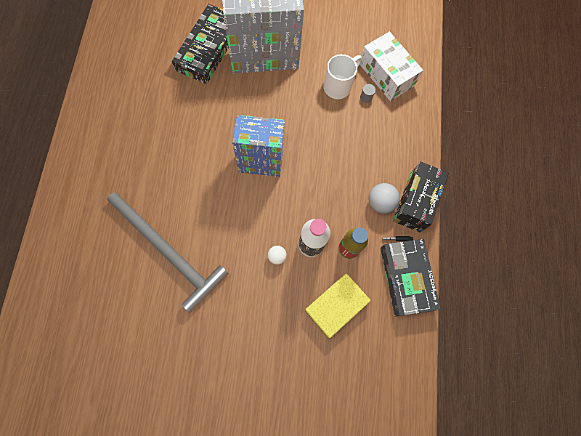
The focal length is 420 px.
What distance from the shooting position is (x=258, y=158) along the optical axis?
86.8 centimetres

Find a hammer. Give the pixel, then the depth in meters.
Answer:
(171, 255), 0.872 meters

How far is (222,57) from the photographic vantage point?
3.386 feet

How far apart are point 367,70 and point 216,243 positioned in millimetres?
558

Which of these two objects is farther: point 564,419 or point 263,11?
point 564,419

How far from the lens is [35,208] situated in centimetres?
91.4

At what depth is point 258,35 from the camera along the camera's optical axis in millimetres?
903

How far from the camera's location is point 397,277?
34.06 inches

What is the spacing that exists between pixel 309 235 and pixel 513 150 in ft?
4.510

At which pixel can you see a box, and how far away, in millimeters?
(420,197), 878 millimeters

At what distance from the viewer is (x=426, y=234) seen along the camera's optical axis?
0.931 meters

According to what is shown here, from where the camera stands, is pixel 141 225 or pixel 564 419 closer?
pixel 141 225

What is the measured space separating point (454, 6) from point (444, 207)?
3.263 ft

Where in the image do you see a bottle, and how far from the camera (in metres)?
(314,237), 0.783 metres

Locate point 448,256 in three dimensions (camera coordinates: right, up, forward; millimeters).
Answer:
(616, -152, 1632)

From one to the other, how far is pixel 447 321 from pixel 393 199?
883 mm

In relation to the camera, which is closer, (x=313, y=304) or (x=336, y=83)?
(x=313, y=304)

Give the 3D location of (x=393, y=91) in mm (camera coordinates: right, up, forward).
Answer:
(241, 298, 983)

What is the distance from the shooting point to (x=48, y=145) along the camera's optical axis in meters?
1.696

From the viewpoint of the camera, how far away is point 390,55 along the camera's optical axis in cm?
97.6
